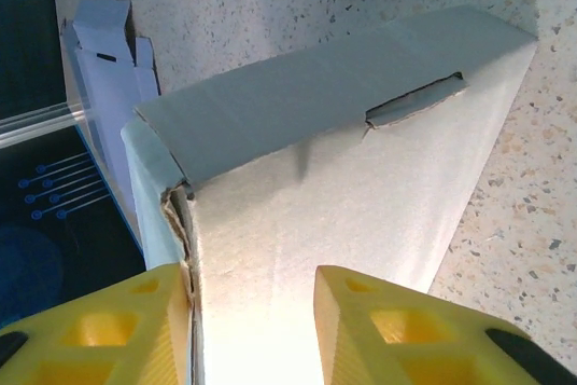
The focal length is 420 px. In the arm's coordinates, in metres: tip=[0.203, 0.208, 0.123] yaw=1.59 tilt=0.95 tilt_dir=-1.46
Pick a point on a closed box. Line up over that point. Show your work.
Closed box: pixel (333, 150)
Spot straight below the gripper: (294, 265)
Offset right in the picture ~ -0.001 m
Offset up in the picture ~ 0.027 m
Picture right, in the arm's axes = (cos(yaw), sin(yaw)) = (cos(1.59), sin(1.59)) = (-0.019, 1.000)
Picture up, in the arm's axes = (-sin(yaw), cos(yaw)) = (-1.000, -0.019)
Move = offset right * picture right + offset up * picture up = -0.001 * (-0.019, 1.000) + 0.027 * (-1.000, -0.019) = (-0.027, -0.002) m
New position = tip + move = (0.203, 0.208) + (-0.027, -0.002) = (0.176, 0.206) m
Distance to move = sqrt((-0.027)**2 + (-0.002)**2) = 0.027 m
Lined up to begin with (within 0.02 m)? 0.027 >= 0.02, so no
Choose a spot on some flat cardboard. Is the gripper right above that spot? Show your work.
Flat cardboard: pixel (107, 74)
Spot straight below the gripper: (294, 265)
Offset right in the picture ~ -0.407 m
Offset up in the picture ~ -0.106 m (measured parallel to the ground, though from here the point appears above the landing spot)
Picture right, in the arm's axes = (cos(yaw), sin(yaw)) = (cos(1.59), sin(1.59)) = (-0.019, 1.000)
Picture up, in the arm's axes = (-sin(yaw), cos(yaw)) = (-1.000, -0.019)
Move = offset right * picture right + offset up * picture up = -0.407 * (-0.019, 1.000) + (-0.106) * (-1.000, -0.019) = (0.114, -0.405) m
New position = tip + move = (0.203, 0.208) + (0.114, -0.405) = (0.317, -0.197) m
Distance to move = sqrt(0.114**2 + (-0.405)**2) = 0.421 m
Lined up (within 0.02 m)? 0.421 >= 0.02, so no
